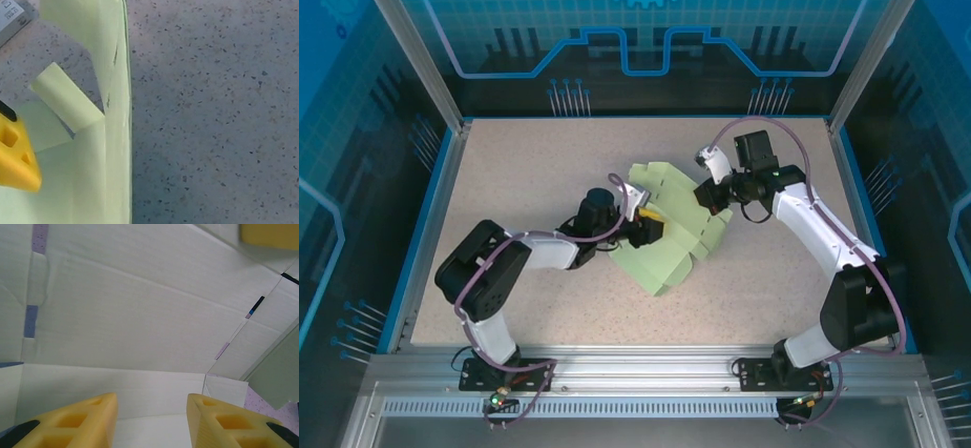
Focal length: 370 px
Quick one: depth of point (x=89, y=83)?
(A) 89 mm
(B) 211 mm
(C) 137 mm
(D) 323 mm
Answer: (D) 323 mm
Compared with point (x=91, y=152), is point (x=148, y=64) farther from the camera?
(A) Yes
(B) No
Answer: (A) Yes
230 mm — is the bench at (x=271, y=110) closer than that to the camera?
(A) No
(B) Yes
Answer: (A) No
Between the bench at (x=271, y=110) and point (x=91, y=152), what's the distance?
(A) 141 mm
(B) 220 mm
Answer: (A) 141 mm
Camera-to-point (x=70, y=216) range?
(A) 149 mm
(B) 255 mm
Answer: (B) 255 mm
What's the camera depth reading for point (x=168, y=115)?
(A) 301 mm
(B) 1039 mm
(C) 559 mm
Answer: (A) 301 mm
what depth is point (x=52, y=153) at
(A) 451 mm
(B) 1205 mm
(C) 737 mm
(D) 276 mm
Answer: (D) 276 mm
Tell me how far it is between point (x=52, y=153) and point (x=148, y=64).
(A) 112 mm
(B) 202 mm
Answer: (A) 112 mm
